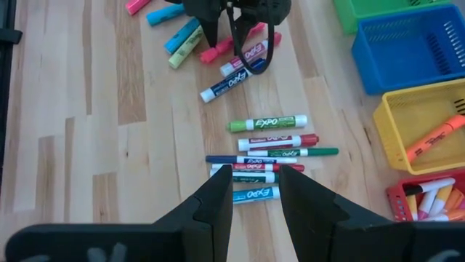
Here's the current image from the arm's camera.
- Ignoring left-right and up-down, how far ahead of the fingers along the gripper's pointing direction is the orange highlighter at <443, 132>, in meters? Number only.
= 0.228
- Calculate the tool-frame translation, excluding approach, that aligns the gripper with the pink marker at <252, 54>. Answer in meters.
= 0.020 right, 0.039 up
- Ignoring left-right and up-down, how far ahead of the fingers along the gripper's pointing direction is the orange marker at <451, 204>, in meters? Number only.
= 0.175
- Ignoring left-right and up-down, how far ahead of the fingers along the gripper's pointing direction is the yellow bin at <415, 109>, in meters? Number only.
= 0.264
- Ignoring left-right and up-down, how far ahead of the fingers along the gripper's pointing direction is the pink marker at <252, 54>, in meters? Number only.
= 0.313
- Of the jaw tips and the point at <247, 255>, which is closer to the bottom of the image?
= the point at <247, 255>
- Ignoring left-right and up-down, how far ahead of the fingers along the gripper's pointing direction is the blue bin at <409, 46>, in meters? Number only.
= 0.330
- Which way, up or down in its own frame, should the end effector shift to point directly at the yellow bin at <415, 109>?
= down
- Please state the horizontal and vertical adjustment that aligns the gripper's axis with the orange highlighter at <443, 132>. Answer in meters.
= 0.299 right, 0.065 down
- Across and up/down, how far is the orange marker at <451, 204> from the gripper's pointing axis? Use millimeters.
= 292 right, 152 down
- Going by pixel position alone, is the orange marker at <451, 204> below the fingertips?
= yes
